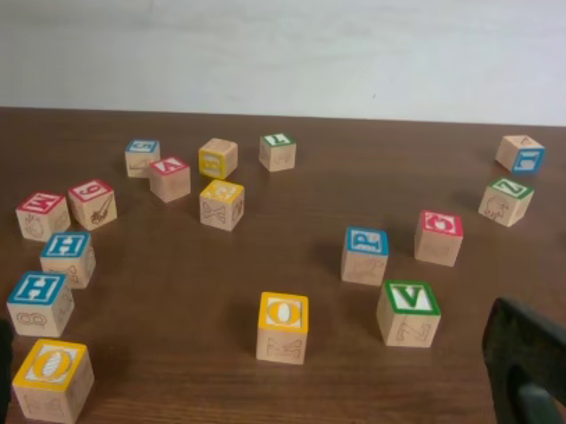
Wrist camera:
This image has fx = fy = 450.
(1) What is the two-direction offset between the gripper axis and the yellow block located at (56, 356)?
Solution: 0.101 metres left / 0.134 metres down
(2) How far left or right should I steer the arm to line up with the cube located at (281, 342)?
Solution: 0.030 metres right
(3) how far ahead along the gripper direction is the yellow block located at (56, 356)
Solution: 0.113 metres
